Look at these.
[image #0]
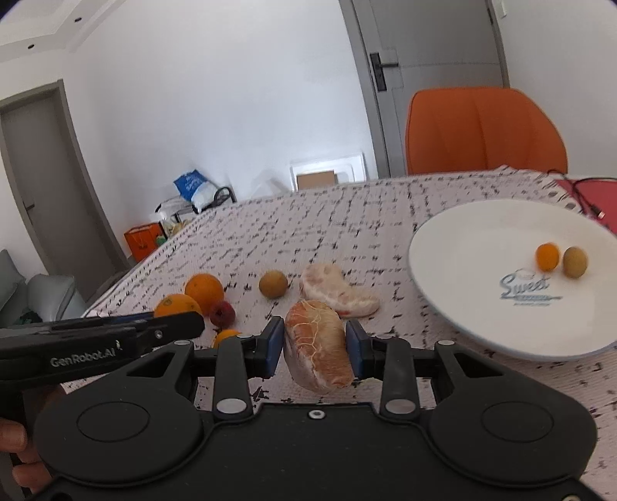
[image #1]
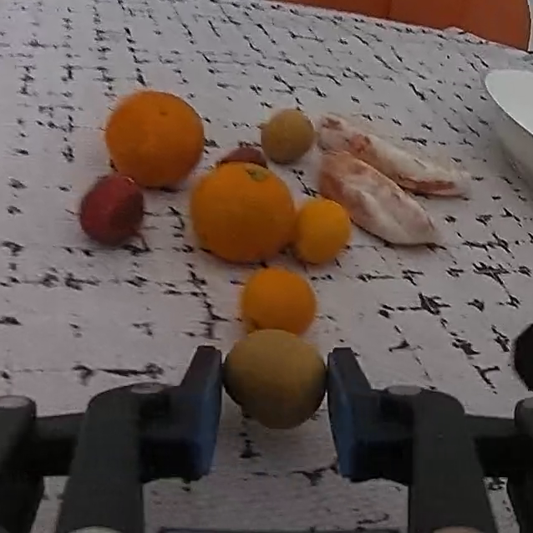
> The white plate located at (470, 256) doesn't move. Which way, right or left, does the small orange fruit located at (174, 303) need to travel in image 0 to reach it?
Right.
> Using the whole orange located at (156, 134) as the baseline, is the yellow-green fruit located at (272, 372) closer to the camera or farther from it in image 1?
Closer.
